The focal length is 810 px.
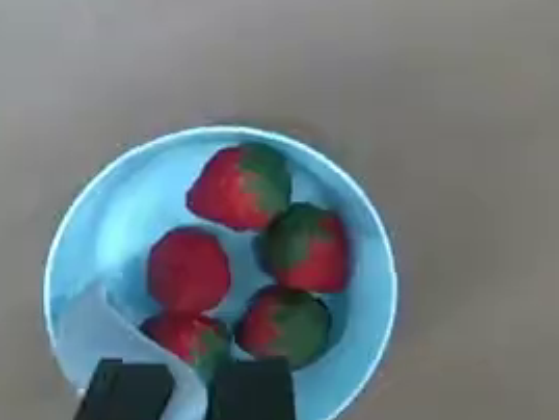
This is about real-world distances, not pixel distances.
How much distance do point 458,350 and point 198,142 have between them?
0.466 feet

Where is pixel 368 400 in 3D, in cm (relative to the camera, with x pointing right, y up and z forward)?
(3.7, -7.8, 34.2)

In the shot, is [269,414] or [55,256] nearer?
[269,414]

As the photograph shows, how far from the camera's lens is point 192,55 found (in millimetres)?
300

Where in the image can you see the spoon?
[117,339]

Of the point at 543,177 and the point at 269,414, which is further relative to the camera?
the point at 543,177

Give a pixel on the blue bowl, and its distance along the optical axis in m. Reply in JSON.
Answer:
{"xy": [107, 256], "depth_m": 0.300}

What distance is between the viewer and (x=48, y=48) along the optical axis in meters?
0.293

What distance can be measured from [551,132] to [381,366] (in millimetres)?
117

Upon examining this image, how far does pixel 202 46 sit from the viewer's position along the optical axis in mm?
299

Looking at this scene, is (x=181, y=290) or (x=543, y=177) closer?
(x=181, y=290)

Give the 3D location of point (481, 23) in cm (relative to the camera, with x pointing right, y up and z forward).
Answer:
(7.8, 7.2, 30.9)

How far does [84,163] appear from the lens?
305 mm

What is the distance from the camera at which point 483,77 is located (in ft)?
1.031

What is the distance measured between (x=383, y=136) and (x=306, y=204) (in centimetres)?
4.7

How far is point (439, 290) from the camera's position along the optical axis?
33.4 cm

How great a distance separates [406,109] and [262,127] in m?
0.056

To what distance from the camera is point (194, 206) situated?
295 mm

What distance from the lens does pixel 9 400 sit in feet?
1.065
